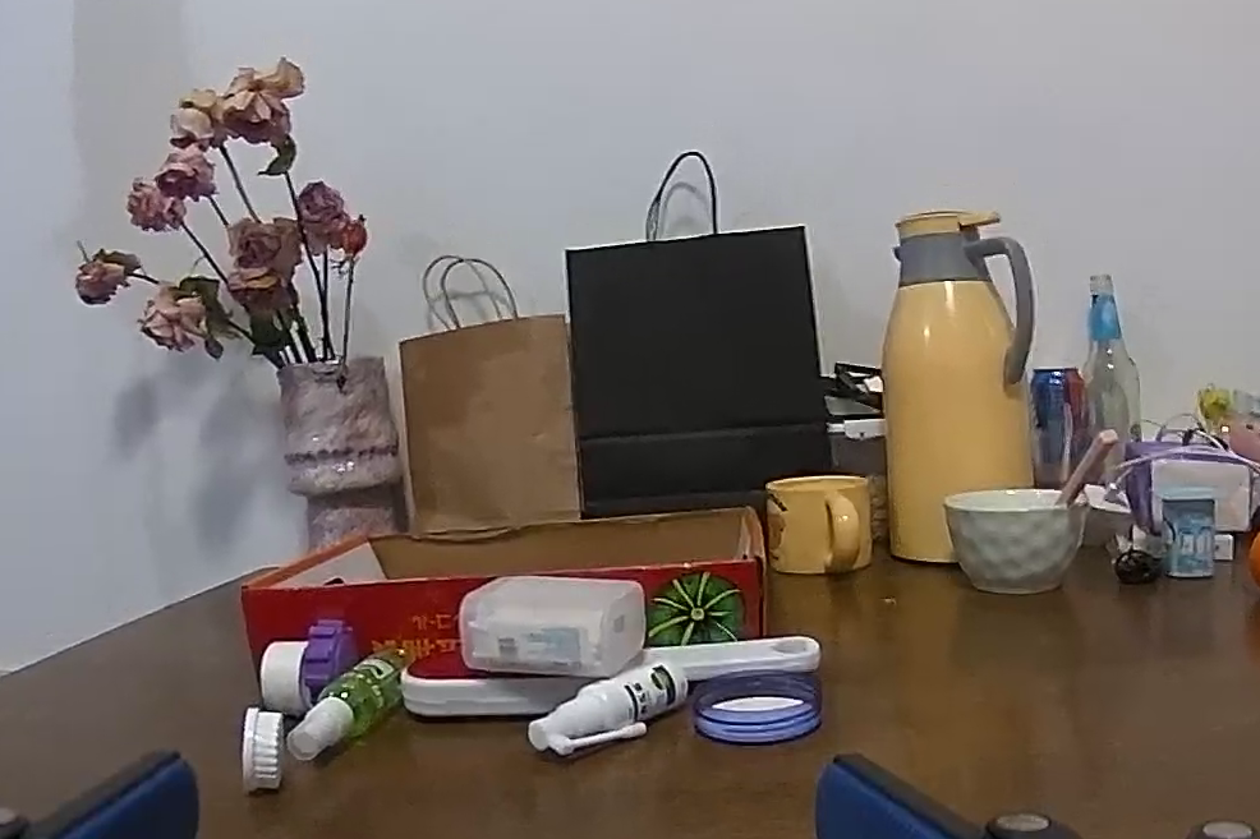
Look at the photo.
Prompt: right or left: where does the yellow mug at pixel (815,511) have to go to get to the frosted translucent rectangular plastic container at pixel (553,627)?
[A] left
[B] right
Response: A

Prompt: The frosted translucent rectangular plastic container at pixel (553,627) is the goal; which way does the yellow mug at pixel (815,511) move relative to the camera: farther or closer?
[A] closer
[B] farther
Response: A

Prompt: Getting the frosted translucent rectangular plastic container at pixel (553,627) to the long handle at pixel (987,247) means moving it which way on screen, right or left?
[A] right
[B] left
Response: A

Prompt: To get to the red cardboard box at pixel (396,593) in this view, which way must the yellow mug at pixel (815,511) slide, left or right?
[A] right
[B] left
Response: B

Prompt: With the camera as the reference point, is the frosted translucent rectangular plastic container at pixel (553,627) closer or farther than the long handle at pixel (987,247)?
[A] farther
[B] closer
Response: B

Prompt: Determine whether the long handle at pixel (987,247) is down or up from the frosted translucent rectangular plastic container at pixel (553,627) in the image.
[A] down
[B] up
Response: B

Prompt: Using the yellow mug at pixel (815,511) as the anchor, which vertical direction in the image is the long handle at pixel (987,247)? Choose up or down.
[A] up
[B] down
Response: A

